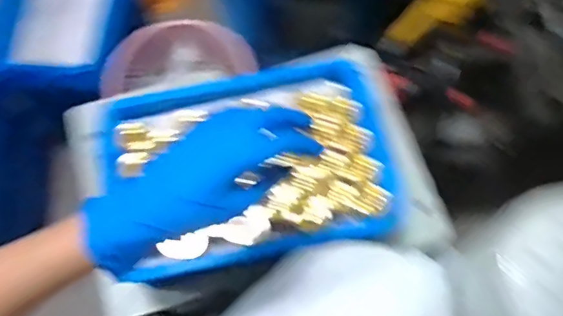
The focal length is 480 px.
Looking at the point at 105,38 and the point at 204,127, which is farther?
the point at 105,38

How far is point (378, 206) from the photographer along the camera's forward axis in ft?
1.88

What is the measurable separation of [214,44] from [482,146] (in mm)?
581

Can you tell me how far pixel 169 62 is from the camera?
1031 mm

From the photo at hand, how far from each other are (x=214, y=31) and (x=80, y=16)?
30.8cm

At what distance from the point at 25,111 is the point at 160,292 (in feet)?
2.05

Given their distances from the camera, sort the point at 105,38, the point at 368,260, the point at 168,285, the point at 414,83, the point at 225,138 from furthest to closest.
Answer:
the point at 105,38 > the point at 414,83 > the point at 168,285 > the point at 368,260 > the point at 225,138

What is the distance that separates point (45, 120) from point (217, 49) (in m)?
0.43

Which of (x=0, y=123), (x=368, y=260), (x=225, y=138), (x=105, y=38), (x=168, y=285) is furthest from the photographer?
(x=105, y=38)

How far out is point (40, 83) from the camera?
100.9cm

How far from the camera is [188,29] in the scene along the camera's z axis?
102.6cm

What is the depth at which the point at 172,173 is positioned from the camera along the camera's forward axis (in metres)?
0.36

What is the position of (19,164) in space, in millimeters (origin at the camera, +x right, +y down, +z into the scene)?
(-613, 14, 1128)

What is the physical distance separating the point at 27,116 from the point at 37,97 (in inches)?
2.12

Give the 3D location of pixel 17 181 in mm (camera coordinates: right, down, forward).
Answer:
(-636, 57, 1163)

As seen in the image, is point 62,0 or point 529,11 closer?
point 529,11

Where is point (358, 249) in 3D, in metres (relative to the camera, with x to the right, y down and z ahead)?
(0.079, 0.095, 0.500)

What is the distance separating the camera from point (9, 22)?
1.07 m

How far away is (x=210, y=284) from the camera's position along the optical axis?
2.154 ft

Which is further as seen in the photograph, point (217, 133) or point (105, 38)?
point (105, 38)

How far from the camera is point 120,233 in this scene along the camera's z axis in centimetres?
34.0

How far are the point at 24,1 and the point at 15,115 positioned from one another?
0.857ft

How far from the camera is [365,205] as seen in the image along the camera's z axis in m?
0.58
